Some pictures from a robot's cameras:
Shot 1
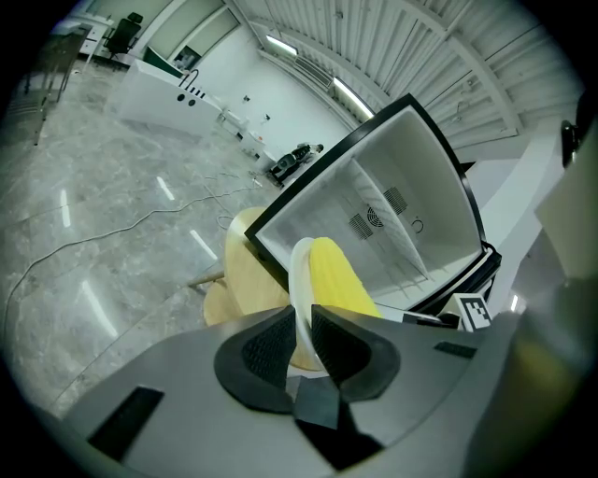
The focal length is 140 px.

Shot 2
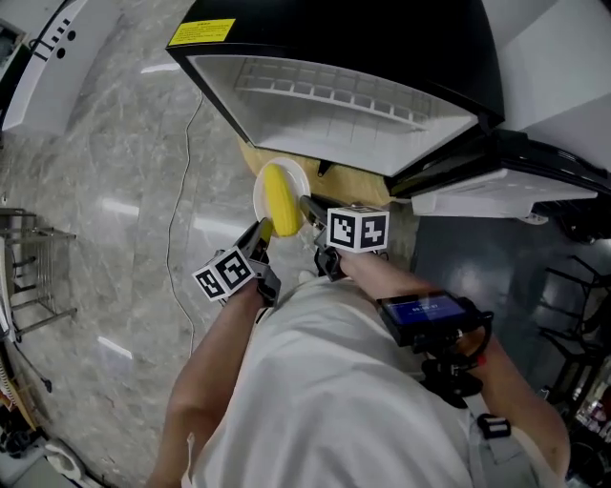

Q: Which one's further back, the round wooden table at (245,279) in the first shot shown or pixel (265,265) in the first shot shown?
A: Pixel (265,265) in the first shot shown.
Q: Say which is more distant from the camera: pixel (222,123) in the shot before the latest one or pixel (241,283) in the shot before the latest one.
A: Pixel (222,123) in the shot before the latest one.
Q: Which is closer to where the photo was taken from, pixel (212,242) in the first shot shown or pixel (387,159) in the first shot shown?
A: Pixel (387,159) in the first shot shown.
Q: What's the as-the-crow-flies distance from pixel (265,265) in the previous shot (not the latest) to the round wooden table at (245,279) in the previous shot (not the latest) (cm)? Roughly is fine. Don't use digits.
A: Eight centimetres.
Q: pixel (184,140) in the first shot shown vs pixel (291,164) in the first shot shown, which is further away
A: Pixel (291,164) in the first shot shown.
